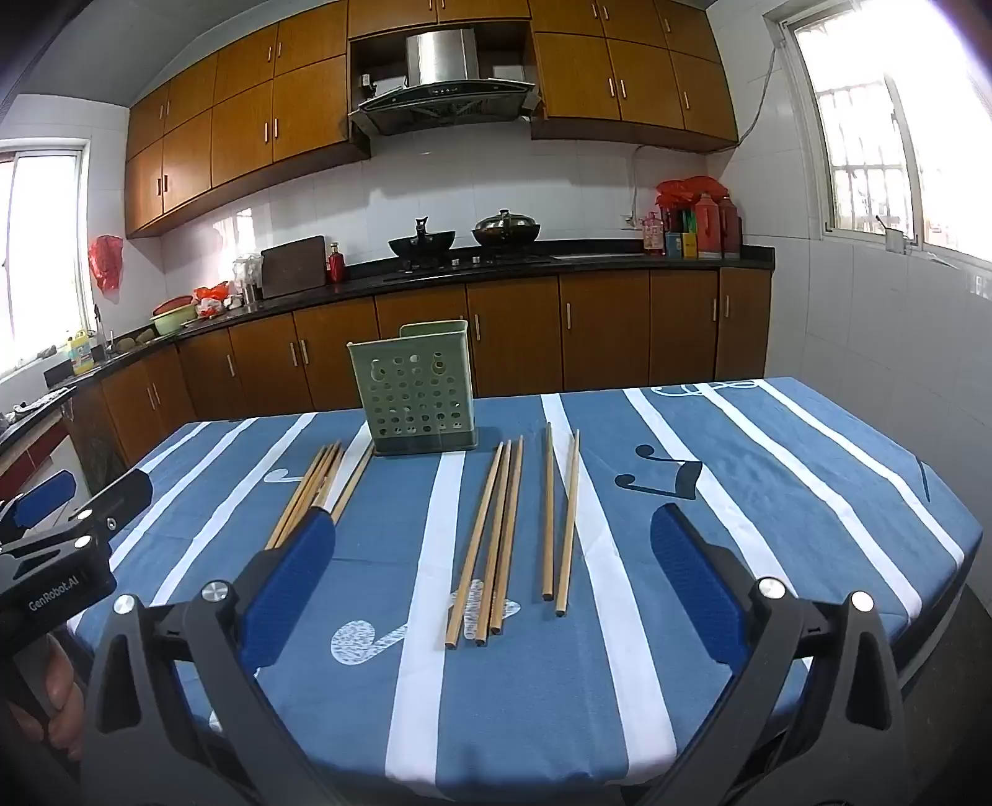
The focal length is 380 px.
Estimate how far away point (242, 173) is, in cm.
132.8
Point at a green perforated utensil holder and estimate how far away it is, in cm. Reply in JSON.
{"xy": [415, 382], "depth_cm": 41.5}
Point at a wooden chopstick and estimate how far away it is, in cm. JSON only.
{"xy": [490, 480], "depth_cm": 37.8}
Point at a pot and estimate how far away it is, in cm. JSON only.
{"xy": [504, 230], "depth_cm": 157.0}
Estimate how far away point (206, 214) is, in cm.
167.9
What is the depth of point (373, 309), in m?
1.476
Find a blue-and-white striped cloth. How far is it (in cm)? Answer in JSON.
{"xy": [590, 698], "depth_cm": 16.7}
